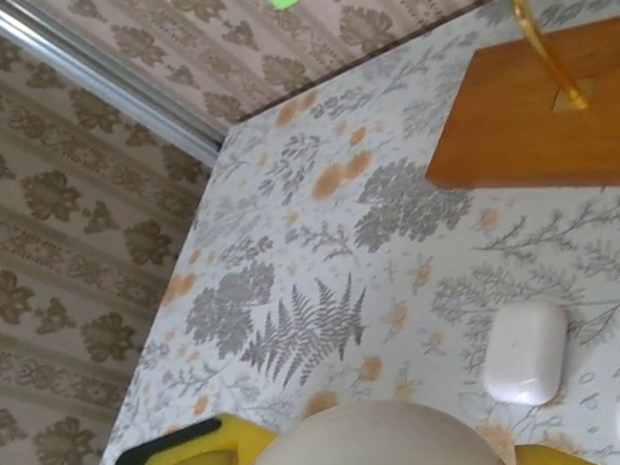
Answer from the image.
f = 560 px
Point (341,77) appears at a camera distance of 0.646 metres.
The nearer to the camera, of point (582,134) and point (191,259), is point (582,134).
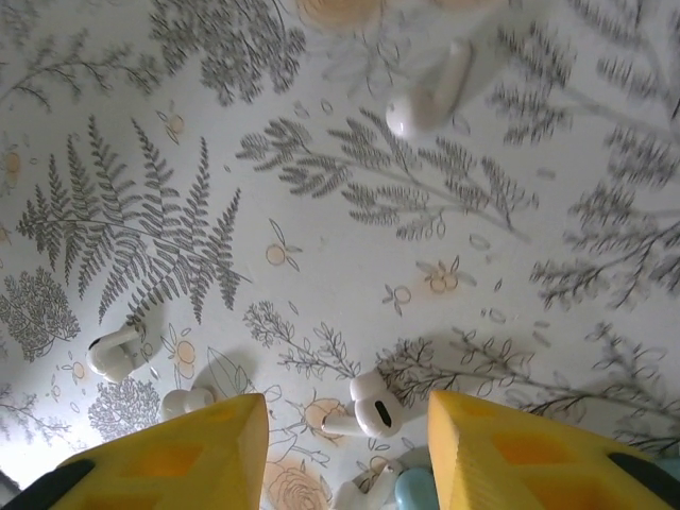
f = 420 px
The white earbud at (372,409) appears at a camera distance of 0.136 metres.
The nearer to the camera, of point (662,197) and point (158,247), is point (662,197).
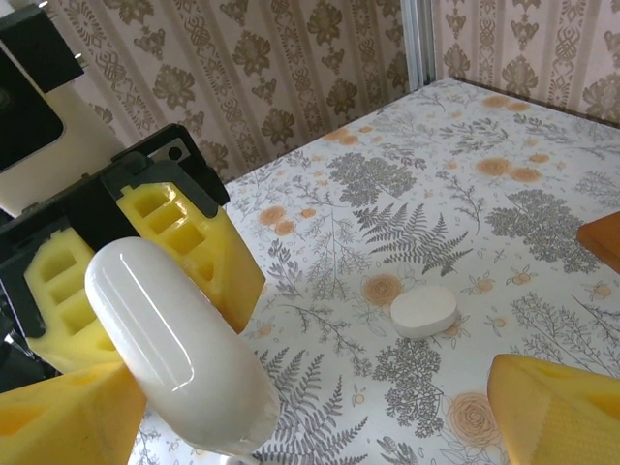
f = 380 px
The floral cloth at (465,184) appears at a camera distance of 0.482 metres.
The nearer to the camera, of point (270,232) and point (554,410), is point (554,410).
